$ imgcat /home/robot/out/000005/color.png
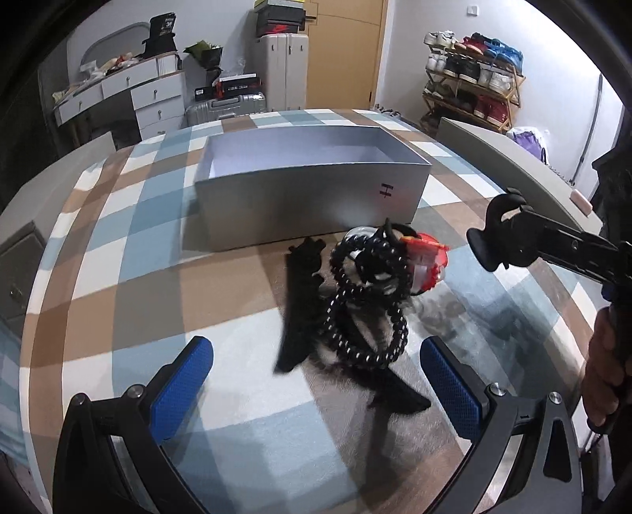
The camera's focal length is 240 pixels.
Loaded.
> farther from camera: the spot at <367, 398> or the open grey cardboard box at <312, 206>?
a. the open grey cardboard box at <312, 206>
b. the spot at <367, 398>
a
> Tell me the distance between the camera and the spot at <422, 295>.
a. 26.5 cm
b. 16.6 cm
b
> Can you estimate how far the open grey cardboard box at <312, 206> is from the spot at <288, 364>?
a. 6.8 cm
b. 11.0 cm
b
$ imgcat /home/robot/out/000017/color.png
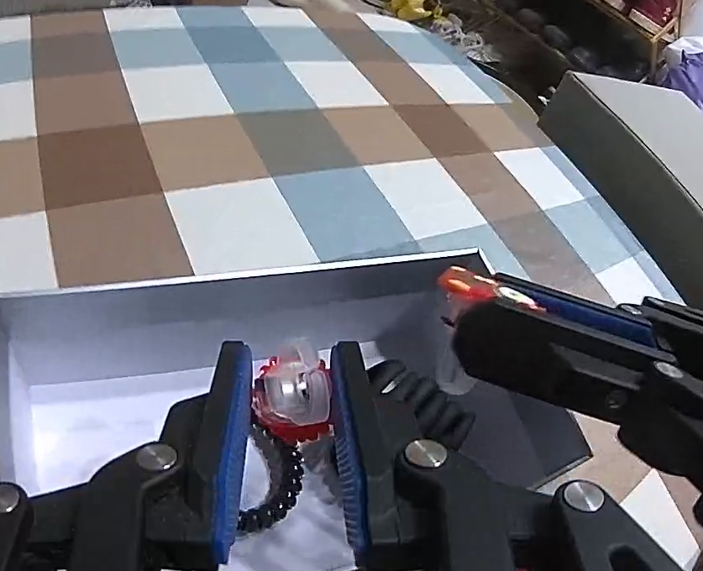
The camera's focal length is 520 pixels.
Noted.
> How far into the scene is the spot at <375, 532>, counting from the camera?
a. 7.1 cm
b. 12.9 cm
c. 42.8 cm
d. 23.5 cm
a
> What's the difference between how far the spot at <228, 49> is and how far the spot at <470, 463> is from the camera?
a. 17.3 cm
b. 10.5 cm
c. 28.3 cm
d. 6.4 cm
c
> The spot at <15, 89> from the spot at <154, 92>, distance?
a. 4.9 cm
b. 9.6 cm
b
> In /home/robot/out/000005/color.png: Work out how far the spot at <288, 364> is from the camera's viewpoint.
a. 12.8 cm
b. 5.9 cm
a
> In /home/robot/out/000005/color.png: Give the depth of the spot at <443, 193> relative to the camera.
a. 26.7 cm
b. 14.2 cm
a
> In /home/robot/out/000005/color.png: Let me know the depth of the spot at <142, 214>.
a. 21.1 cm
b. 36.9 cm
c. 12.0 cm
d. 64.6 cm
a
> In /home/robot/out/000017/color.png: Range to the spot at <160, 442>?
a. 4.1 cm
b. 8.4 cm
b
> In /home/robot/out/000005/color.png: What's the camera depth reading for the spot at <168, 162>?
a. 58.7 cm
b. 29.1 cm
b
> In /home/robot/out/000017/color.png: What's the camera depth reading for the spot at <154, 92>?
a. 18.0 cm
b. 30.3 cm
b
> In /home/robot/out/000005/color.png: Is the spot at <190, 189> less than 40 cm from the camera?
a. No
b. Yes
b
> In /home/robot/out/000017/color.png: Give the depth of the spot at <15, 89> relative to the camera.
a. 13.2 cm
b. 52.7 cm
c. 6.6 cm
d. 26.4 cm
d
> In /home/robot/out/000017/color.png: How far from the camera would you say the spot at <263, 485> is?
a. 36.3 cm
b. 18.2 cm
b
